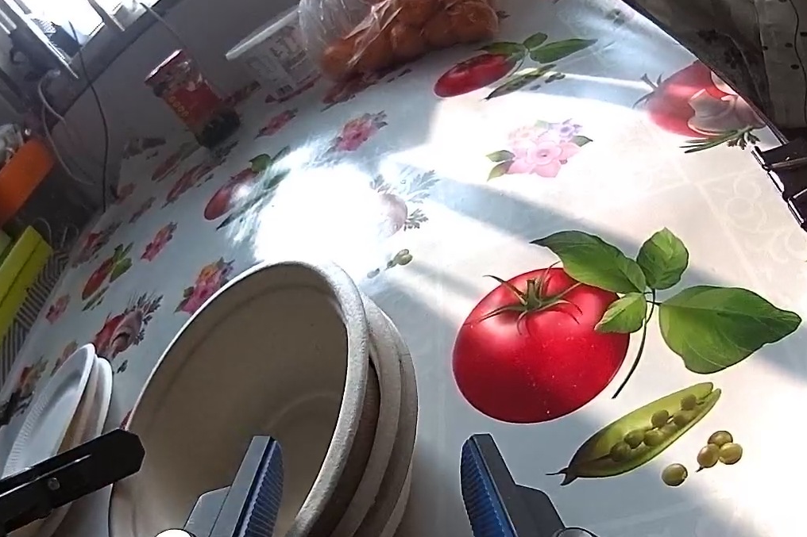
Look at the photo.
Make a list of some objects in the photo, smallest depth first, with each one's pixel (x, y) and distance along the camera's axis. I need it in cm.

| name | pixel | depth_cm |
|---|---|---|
| orange fruit | [471, 22] | 35.9 |
| orange fruit | [438, 32] | 38.4 |
| orange fruit | [407, 43] | 40.3 |
| orange fruit | [375, 50] | 41.9 |
| orange fruit | [335, 60] | 45.0 |
| white plastic container | [276, 55] | 50.7 |
| red-lidded jar | [177, 81] | 53.1 |

